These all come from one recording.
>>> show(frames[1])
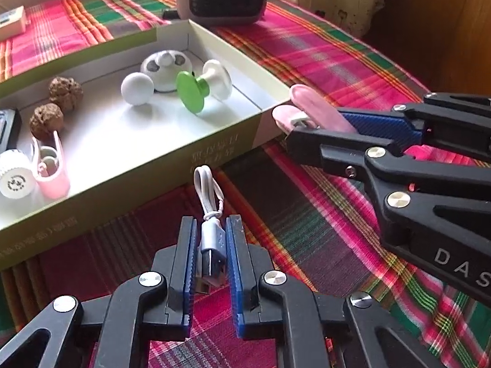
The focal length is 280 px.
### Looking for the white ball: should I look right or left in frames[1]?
Left.

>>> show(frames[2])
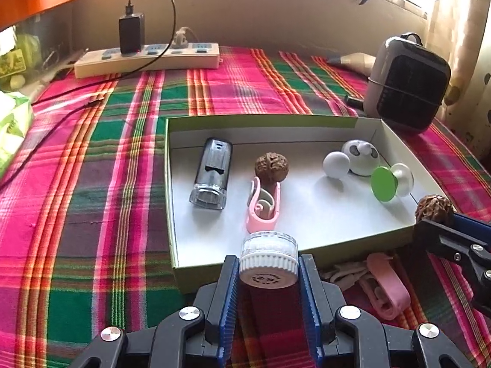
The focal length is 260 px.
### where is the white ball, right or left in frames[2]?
Right.

